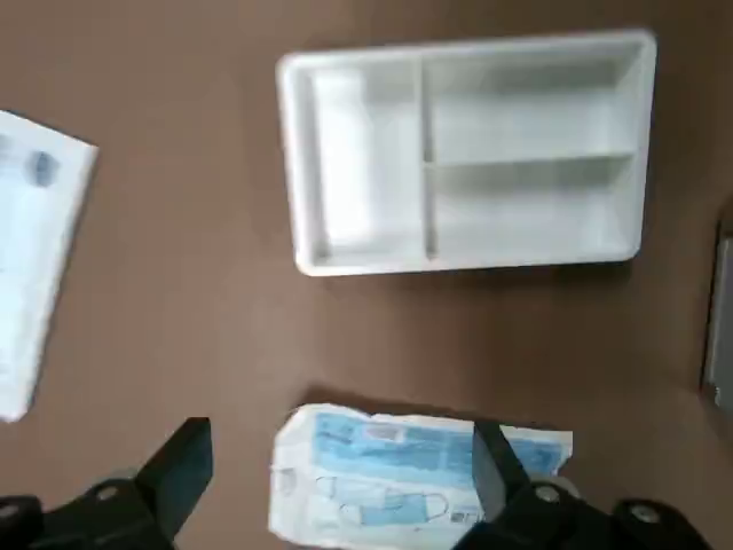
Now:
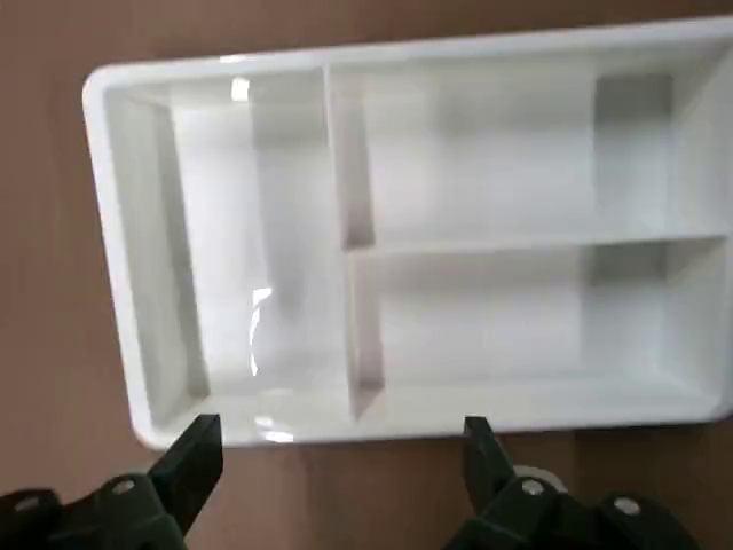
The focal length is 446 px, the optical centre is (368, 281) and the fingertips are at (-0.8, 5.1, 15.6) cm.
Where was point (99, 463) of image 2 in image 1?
[271, 291]
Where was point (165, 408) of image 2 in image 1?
[314, 257]
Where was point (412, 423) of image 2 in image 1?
[461, 261]
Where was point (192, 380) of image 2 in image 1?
[322, 248]
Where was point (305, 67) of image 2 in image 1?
[407, 58]
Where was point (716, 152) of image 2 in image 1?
[634, 106]
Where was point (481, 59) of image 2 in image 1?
[508, 53]
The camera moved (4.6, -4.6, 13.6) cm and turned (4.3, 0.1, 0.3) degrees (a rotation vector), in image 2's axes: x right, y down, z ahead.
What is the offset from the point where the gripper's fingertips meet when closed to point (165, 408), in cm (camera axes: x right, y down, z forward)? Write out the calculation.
Match in image 1: (314, 257)
Lens distortion: small
Corrected for the turn = (314, 257) rotated by (-4.3, -0.1, -0.3) degrees = (313, 291)
Parallax in x = 313 - 165 = 148 px
Pixels from centre = 313 - 368 = -55 px
Depth = (focal length · move right - pixels from centre · move ahead) / parallax = (446 · 4.6 - (-55) · 13.6) / 148 = (2051.6 - (-748)) / 148 = 2799.6 / 148 = 18.9 cm
Right of the camera = (x - centre x) · depth / focal length = (165 - 368) · 18.9 / 446 = -8.6 cm
Down from the camera = (y - centre y) · depth / focal length = (408 - 281) · 18.9 / 446 = 5.4 cm
From the fingertips = (right, down, depth) - fingertips = (-8.6, 5.4, 18.9) - (-0.8, 5.1, 15.6) = (-7.8, 0.3, 3.3) cm
Would closing now pinch that exact spot? no
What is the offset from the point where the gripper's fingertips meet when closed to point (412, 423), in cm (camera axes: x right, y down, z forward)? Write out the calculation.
Match in image 1: (461, 261)
Lens distortion: small
Corrected for the turn = (461, 261) rotated by (-4.3, -0.1, -0.3) degrees = (460, 294)
Parallax in y = 294 - 423 = -129 px
Pixels from centre = 294 - 281 = 13 px
Depth = (focal length · move down - pixels from centre · move ahead) / parallax = (446 · (-4.6) - 13 · 13.6) / (-129) = (-2051.6 - 176.8) / (-129) = -2228.4 / (-129) = 17.3 cm
Right of the camera = (x - centre x) · depth / focal length = (412 - 368) · 17.3 / 446 = 1.7 cm
Down from the camera = (y - centre y) · depth / focal length = (423 - 281) · 17.3 / 446 = 5.5 cm
From the fingertips = (right, down, depth) - fingertips = (1.7, 5.5, 17.3) - (-0.8, 5.1, 15.6) = (2.5, 0.4, 1.7) cm
Would closing now pinch that exact spot? no
